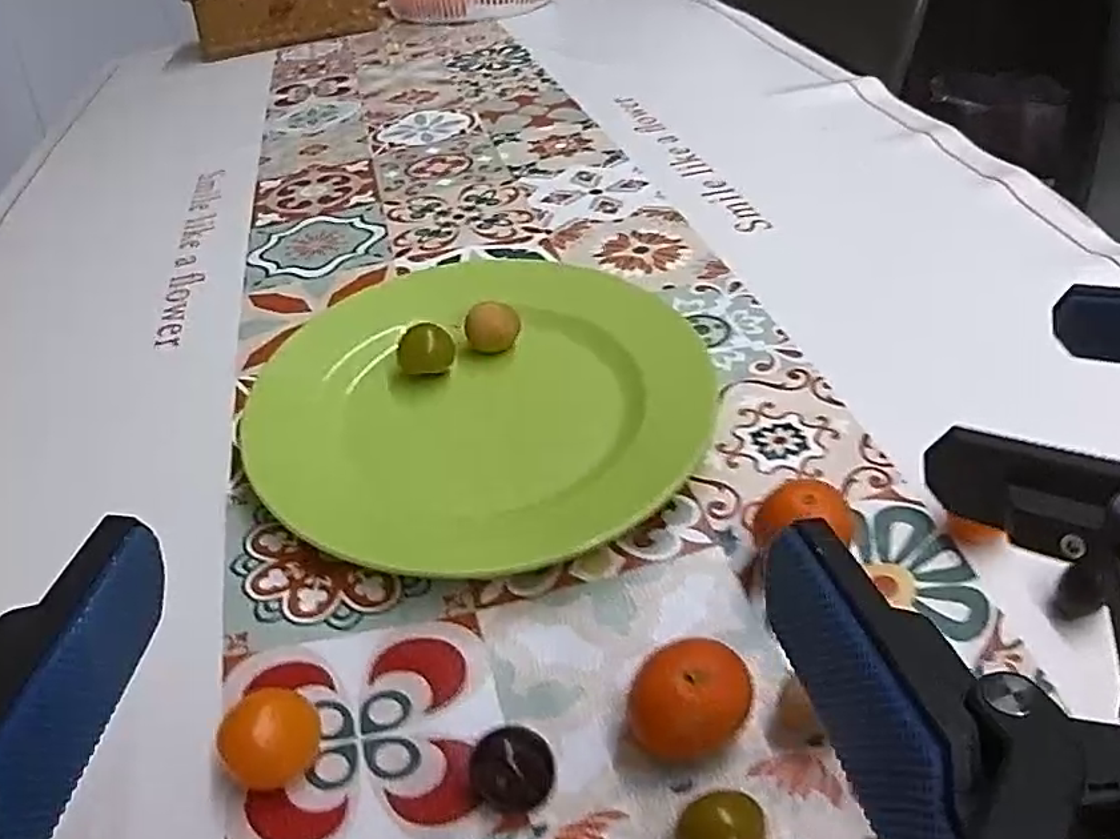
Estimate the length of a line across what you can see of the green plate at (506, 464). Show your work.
True size ≈ 21.4 cm
Edge pixels: (247, 472), (711, 365)
Size in pixels = √((711 - 247)² + (472 - 365)²) = 476 px
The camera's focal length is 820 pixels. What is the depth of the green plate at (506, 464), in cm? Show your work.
Distance from the camera = focal length · true size / size in pixels = 820 · 21.4 / 476 = 36.9 cm
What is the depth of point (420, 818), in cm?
22.4
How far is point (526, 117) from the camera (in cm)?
71.0
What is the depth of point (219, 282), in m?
0.529
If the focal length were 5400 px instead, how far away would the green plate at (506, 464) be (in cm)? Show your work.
Distance from the camera = focal length · true size / size in pixels = 5400 · 21.4 / 476 = 242.8 cm
